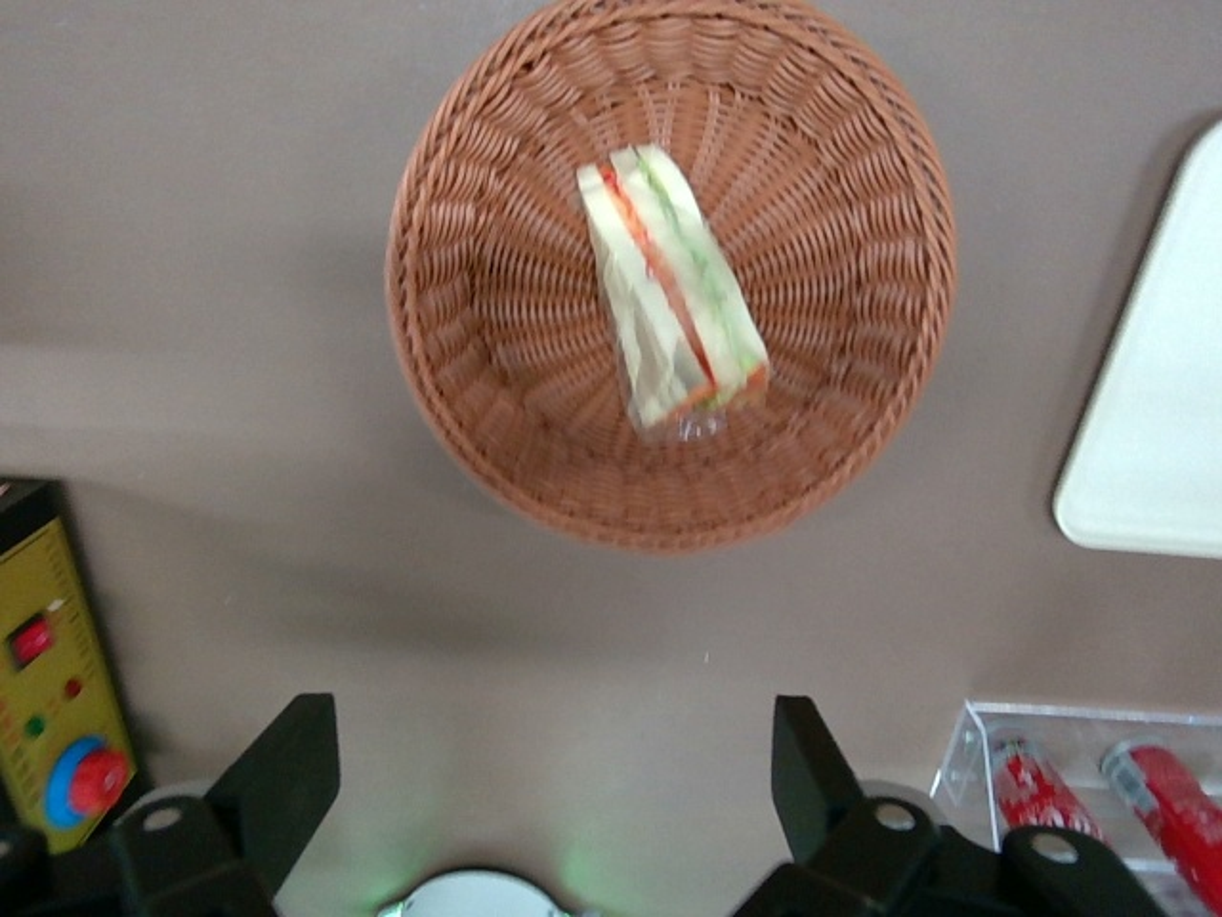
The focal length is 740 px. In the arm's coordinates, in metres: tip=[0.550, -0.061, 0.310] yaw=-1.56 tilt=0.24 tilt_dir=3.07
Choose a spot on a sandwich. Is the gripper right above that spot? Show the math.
Sandwich: at (694, 354)
Spot straight below the gripper: (601, 361)
Offset right in the image: about 0.043 m
Offset up in the image: about 0.032 m
Image right, in the arm's axes = (cos(yaw), sin(yaw)) = (cos(-1.56), sin(-1.56)) = (0.011, -1.000)
Image up, in the arm's axes = (-sin(yaw), cos(yaw)) = (1.000, 0.011)
Move = offset right * image right + offset up * image up = 0.043 * (0.011, -1.000) + 0.032 * (1.000, 0.011) = (0.032, -0.043) m
Goal = tip + move = (0.550, -0.061) + (0.032, -0.043) = (0.582, -0.104) m
Distance to move = sqrt(0.032^2 + (-0.043)^2) = 0.054 m
Lined up (within 0.02 m)? 0.054 >= 0.02, so no
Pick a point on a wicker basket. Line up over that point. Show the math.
Wicker basket: at (799, 142)
Spot straight below the gripper: (601, 361)
Offset right in the image: about 0.106 m
Offset up in the image: about 0.117 m
Image right, in the arm's axes = (cos(yaw), sin(yaw)) = (cos(-1.56), sin(-1.56)) = (0.011, -1.000)
Image up, in the arm's axes = (-sin(yaw), cos(yaw)) = (1.000, 0.011)
Move = offset right * image right + offset up * image up = 0.106 * (0.011, -1.000) + 0.117 * (1.000, 0.011) = (0.118, -0.105) m
Goal = tip + move = (0.550, -0.061) + (0.118, -0.105) = (0.668, -0.166) m
Distance to move = sqrt(0.118^2 + (-0.105)^2) = 0.158 m
Lined up before the move (within 0.02 m)? 0.158 >= 0.02, so no
